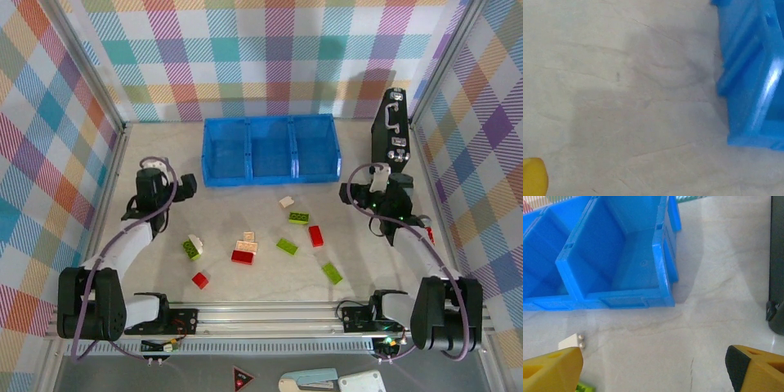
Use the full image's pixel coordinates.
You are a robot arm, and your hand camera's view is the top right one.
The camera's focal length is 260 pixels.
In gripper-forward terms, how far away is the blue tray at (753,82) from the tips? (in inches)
4.2 in
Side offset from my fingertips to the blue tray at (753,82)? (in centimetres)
6.3 cm to the right
